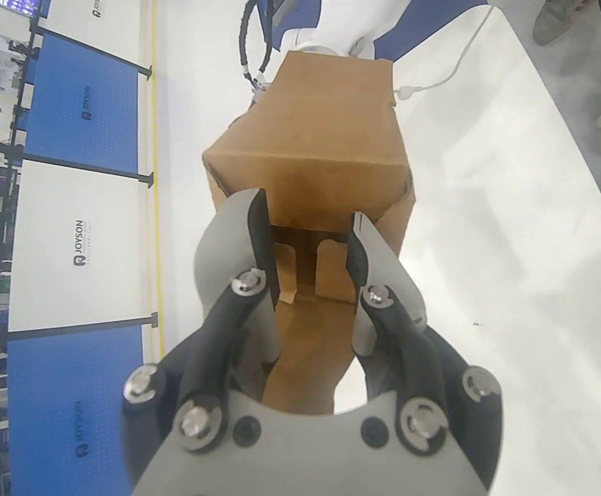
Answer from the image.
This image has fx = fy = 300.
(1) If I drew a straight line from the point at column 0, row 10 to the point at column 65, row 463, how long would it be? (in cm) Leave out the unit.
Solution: 504.5
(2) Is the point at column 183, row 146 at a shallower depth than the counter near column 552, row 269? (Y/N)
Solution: N.
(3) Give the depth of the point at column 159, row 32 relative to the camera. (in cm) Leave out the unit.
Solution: 351.3
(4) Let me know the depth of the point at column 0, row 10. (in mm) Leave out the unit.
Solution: 3256
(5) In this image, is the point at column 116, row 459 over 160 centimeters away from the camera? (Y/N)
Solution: Y.
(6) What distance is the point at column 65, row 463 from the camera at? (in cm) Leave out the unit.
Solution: 227.2
